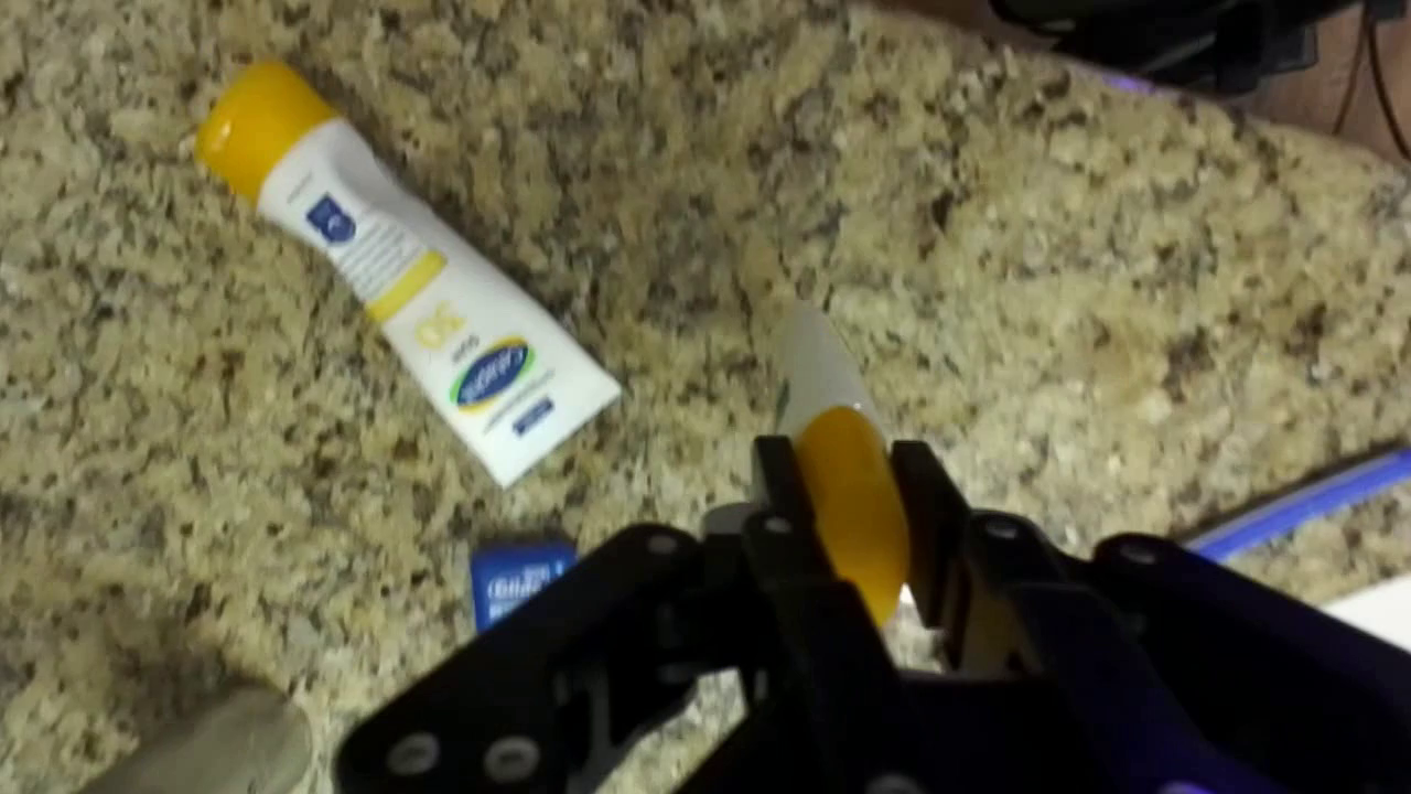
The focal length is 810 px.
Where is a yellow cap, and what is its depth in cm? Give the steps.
Location: (267, 111)
Edge pixels: (217, 173), (302, 80)
Apparent size = sqrt((302 - 217)**2 + (173 - 80)**2) = 126 px
Physical size ~ 4.2 cm
Distance from the camera = focal length * physical size / apparent size = 810 * 4.2 / 126 = 27.0 cm
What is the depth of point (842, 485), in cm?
15.4
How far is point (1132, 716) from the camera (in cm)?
8.0
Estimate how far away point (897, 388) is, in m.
0.31
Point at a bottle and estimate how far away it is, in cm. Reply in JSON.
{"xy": [516, 387], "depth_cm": 30.6}
